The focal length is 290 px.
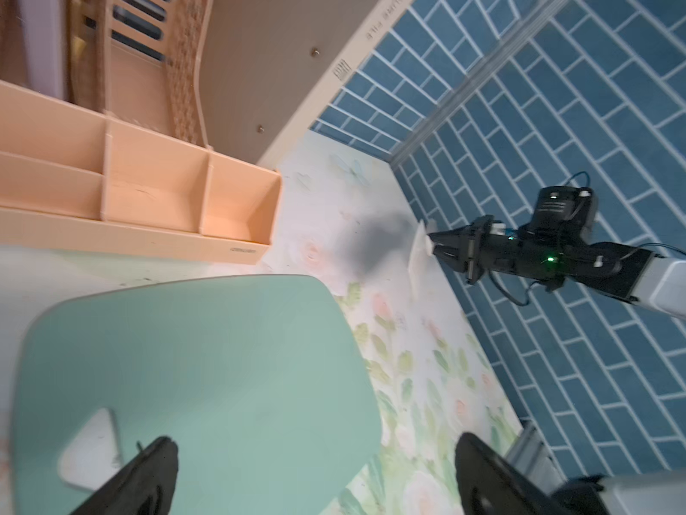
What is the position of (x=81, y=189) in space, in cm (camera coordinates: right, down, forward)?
(-21.0, -5.1, 21.5)

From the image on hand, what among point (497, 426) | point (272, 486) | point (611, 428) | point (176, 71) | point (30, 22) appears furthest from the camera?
point (611, 428)

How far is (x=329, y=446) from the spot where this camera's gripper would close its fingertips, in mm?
261

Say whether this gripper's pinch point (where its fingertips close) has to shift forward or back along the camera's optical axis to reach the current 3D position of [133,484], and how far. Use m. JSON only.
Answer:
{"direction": "back", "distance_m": 0.031}

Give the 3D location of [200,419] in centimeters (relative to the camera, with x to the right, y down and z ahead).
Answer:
(-12.7, 13.5, 23.8)

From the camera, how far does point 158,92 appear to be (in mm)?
389

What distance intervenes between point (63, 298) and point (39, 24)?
0.582ft

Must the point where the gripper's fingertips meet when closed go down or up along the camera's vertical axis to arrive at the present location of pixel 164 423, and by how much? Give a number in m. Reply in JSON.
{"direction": "down", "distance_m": 0.072}

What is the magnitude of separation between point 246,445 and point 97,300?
18.0 cm

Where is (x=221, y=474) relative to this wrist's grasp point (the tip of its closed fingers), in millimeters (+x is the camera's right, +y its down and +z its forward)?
(-96, 118, 137)

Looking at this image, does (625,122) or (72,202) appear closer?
(72,202)

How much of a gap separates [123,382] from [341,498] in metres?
0.242

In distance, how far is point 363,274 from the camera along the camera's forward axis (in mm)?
509

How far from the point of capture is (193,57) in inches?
12.88

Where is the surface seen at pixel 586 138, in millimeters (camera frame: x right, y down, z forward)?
(493, -226, 662)

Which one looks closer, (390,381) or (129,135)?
(129,135)

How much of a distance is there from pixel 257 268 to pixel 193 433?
0.602 ft

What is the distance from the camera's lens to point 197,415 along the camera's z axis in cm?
23.8

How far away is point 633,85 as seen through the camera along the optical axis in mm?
623

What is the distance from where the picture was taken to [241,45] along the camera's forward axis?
0.333 metres

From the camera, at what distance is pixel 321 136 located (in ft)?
2.160

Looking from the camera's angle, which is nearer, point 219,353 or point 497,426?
point 219,353

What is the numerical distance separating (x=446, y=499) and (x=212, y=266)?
0.426 m

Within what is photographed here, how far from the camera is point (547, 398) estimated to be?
2.215 ft

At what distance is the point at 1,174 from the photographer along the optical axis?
184mm

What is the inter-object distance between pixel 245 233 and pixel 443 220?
2.058 feet

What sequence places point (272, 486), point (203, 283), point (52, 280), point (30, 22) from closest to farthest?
point (30, 22) → point (52, 280) → point (272, 486) → point (203, 283)
